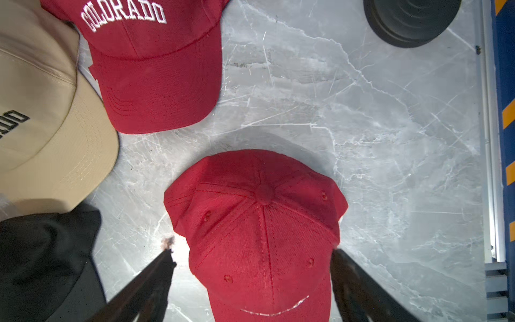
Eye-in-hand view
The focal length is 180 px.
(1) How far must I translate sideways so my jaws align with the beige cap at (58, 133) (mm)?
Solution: Roughly 245 millimeters to the left.
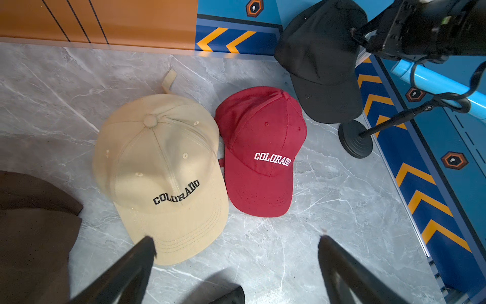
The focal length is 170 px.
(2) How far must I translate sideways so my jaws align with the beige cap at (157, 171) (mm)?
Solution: Roughly 103 millimeters to the left.
